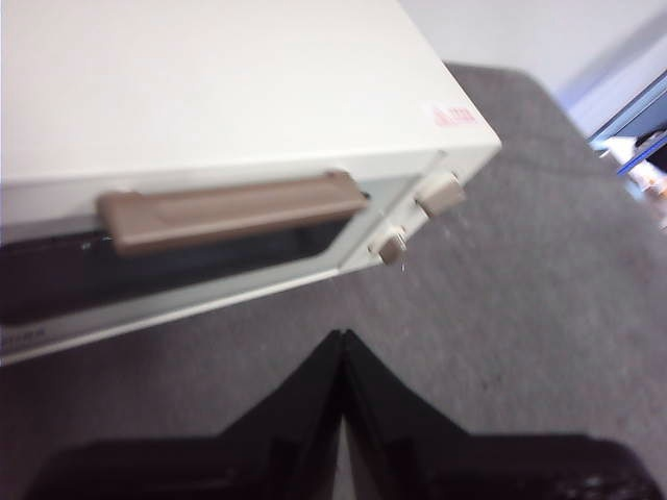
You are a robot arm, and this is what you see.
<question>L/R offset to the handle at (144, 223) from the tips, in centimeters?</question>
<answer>8.4 to the left</answer>
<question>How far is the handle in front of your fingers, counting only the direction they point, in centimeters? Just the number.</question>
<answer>8.6</answer>
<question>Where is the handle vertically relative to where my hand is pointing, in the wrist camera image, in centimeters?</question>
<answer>1.2 up</answer>
